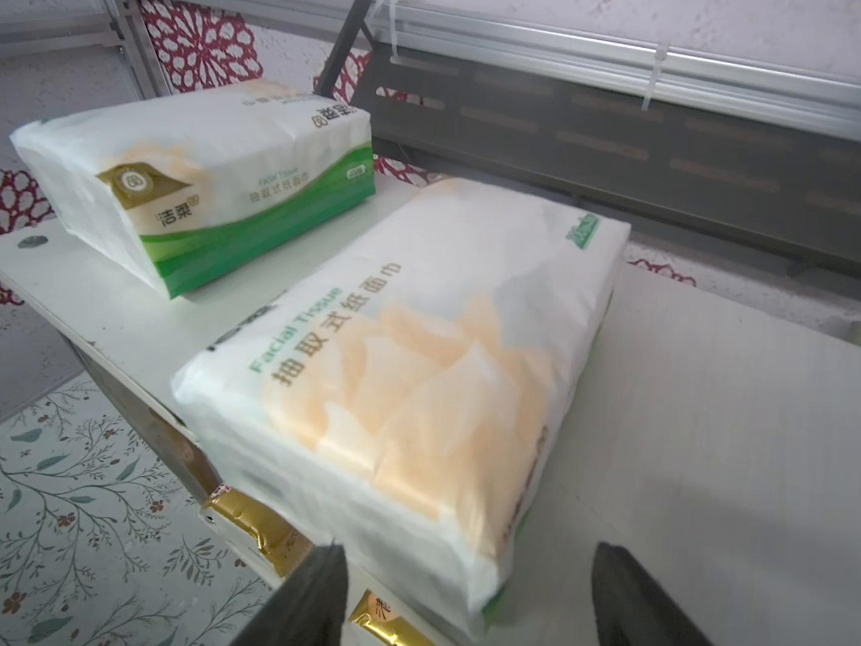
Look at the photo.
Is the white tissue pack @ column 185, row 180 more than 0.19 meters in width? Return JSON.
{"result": false}
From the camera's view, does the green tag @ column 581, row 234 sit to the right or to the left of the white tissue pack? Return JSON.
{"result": "right"}
